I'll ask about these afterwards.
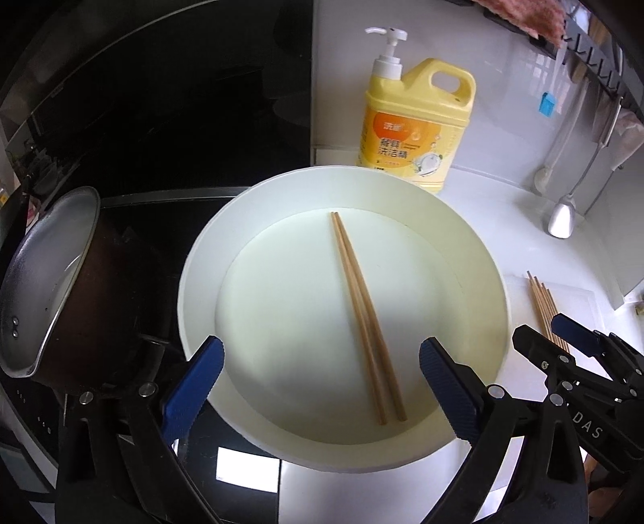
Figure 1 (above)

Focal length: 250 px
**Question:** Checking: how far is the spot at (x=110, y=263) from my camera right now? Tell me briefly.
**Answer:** About 13.7 cm.

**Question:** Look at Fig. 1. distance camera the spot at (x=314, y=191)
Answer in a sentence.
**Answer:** It's about 28.0 cm away.

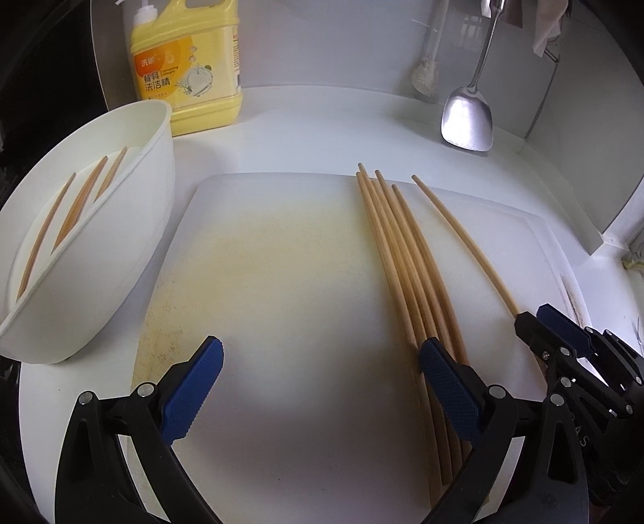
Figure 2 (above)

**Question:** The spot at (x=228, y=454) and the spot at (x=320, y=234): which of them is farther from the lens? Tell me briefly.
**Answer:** The spot at (x=320, y=234), I'd say.

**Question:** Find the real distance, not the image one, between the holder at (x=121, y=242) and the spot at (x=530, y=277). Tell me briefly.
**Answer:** About 29.9 cm apart.

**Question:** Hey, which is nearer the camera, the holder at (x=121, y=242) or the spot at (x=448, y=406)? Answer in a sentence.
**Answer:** It's the spot at (x=448, y=406).

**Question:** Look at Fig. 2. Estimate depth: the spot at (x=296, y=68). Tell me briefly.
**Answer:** 26.8 cm or so.

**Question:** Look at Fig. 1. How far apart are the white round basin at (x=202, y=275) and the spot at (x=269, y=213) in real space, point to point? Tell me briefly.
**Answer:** 10.8 cm or so.

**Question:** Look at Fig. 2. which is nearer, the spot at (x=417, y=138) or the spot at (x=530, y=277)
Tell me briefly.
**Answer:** The spot at (x=530, y=277).

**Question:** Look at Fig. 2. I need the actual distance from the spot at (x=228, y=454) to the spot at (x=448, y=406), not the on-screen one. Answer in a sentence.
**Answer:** I get 10.0 cm.

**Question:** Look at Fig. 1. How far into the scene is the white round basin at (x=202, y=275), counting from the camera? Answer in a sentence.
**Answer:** It's 20.3 cm away.

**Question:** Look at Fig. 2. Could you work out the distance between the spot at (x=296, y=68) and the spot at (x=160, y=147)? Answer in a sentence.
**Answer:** The distance is about 26.6 cm.

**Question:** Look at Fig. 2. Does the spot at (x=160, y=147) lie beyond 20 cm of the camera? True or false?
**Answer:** false

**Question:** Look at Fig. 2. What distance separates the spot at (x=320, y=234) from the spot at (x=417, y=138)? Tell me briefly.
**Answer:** About 24.9 cm apart.

